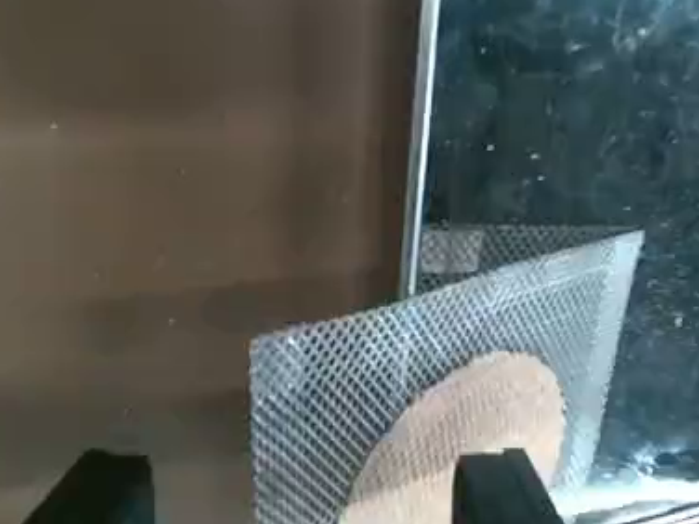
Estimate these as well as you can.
Pixel <320, 469> sits 16.3 cm from the camera.
In camera coordinates, pixel <60, 339> has a depth of 16.6 cm.
Pixel <106, 383> sits 17.4 cm from the camera.
The z-distance from the camera to pixel <13, 136> is 14.4 cm.
In camera coordinates, pixel <365, 203> has a depth of 17.6 cm.
Between pixel <365, 203> and pixel <71, 2>, the distance is 7.8 cm.
